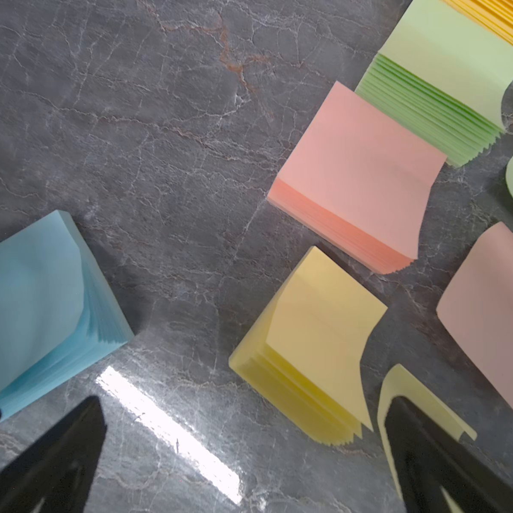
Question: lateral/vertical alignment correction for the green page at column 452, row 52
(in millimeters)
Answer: 127 millimetres right and 110 millimetres up.

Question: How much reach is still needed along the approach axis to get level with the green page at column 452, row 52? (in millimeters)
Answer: Still 150 millimetres.

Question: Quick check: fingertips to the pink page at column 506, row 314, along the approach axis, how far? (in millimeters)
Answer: It's 73 millimetres.

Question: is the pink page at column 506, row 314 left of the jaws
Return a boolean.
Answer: false

